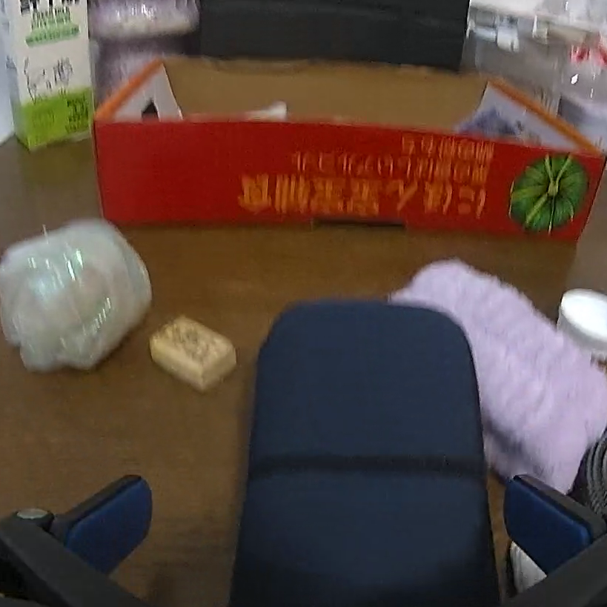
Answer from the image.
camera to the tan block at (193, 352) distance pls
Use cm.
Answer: It's roughly 21.7 cm from the lens.
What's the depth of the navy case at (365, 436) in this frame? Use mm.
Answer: Roughly 152 mm from the viewpoint.
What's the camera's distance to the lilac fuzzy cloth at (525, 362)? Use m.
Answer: Looks like 0.190 m.
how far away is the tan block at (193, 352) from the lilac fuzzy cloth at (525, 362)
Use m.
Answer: approx 0.128 m
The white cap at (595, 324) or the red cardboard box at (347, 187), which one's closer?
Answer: The white cap, by the look of it.
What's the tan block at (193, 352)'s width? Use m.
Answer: roughly 0.026 m
